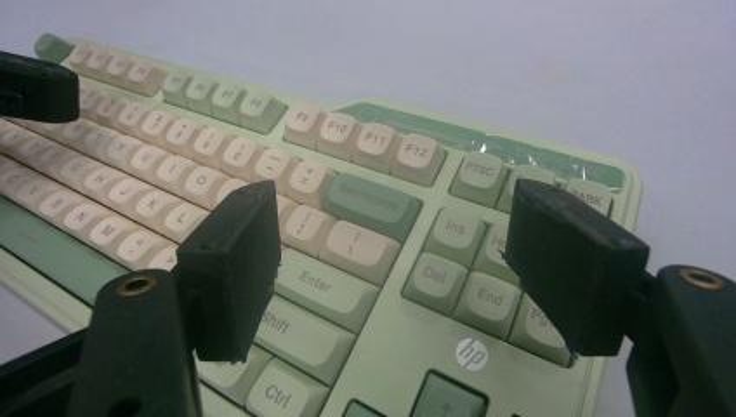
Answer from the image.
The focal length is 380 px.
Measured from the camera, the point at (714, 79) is 206mm away.
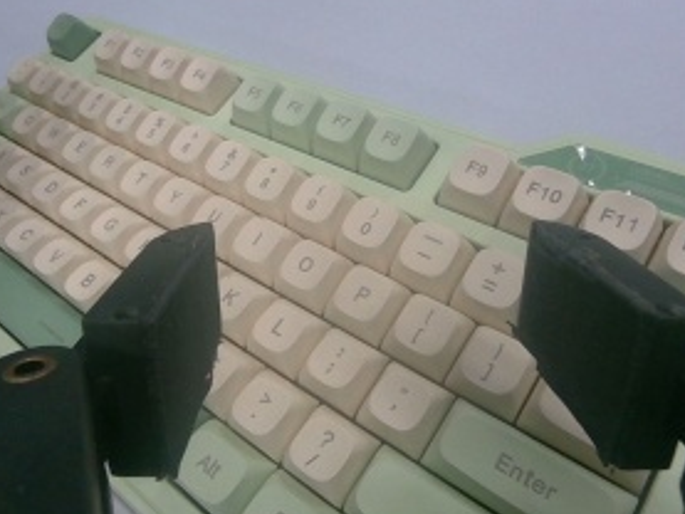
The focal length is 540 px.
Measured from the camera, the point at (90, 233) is 179mm away.
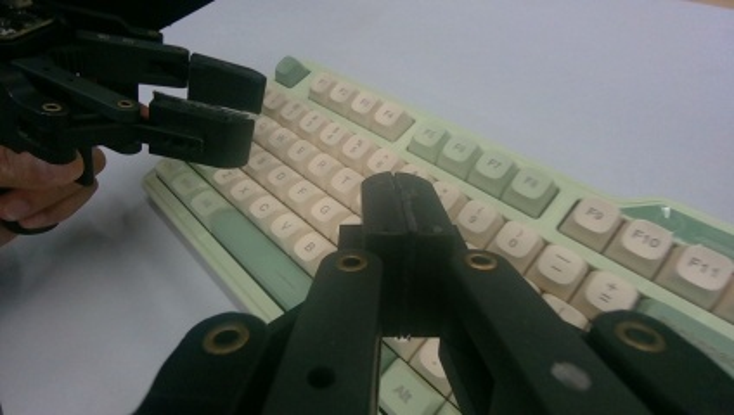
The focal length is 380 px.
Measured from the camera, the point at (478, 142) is 188mm away.
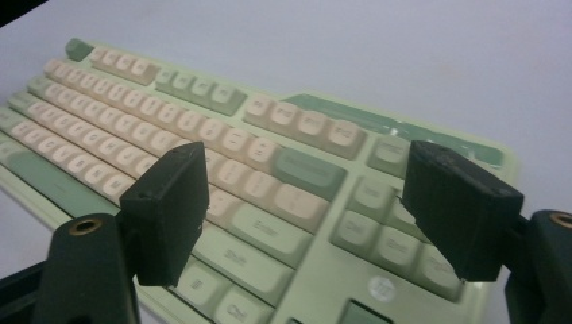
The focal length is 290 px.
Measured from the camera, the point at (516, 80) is 212mm away.
